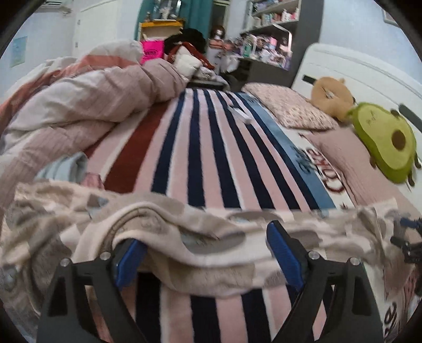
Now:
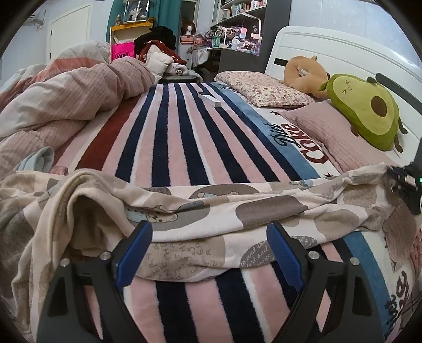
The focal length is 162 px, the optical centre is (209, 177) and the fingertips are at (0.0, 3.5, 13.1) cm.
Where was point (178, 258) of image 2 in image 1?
[216, 279]
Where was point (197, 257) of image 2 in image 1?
[231, 278]
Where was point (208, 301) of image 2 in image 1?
[233, 313]
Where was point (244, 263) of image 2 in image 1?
[266, 284]
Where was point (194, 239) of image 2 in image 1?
[231, 263]
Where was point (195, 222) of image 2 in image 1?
[233, 248]
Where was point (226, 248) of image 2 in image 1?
[255, 272]
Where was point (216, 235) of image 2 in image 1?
[250, 262]
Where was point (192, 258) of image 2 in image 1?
[227, 279]
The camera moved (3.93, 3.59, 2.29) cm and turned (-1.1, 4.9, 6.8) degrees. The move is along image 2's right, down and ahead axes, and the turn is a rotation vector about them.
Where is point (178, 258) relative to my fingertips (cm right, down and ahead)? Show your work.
Match in image 1: (216, 279)
Lens distortion: too large to triangulate
Estimated depth ≈ 14.8 cm
Right of the camera ≈ -3.2 cm
Down from the camera ≈ 8.3 cm
Offset = (right, down, depth) - fingertips = (-3.2, 8.3, 14.8) - (0.0, 3.5, 13.1) = (-3.2, 4.8, 1.7) cm
Would closing now pinch that exact spot? no
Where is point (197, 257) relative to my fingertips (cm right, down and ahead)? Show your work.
Match in image 1: (231, 278)
Lens distortion: too large to triangulate
Estimated depth ≈ 15.5 cm
Right of the camera ≈ -1.2 cm
Down from the camera ≈ 8.3 cm
Offset = (right, down, depth) - fingertips = (-1.2, 8.3, 15.5) - (0.0, 3.5, 13.1) = (-1.2, 4.8, 2.4) cm
Would closing now pinch that exact spot? no
